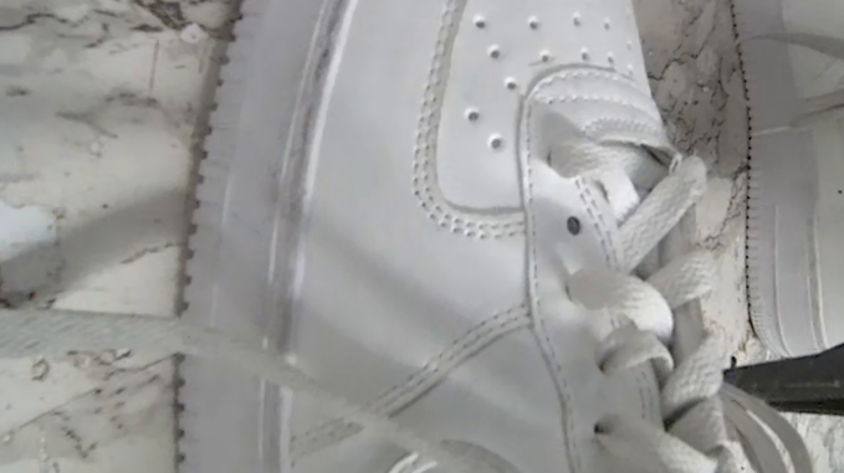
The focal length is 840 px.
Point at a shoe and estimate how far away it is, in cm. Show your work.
Position in the image: (451, 191)
Opposite edges: (195, 324), (725, 366)
Size in the image = √((725 − 195)² + (366 − 324)²) = 532 px
True size ≈ 10.1 cm
Distance from the camera = focal length × true size / size in the image = 840 × 10.1 / 532 = 15.9 cm
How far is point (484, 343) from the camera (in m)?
0.15
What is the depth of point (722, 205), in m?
0.41
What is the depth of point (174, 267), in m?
0.17
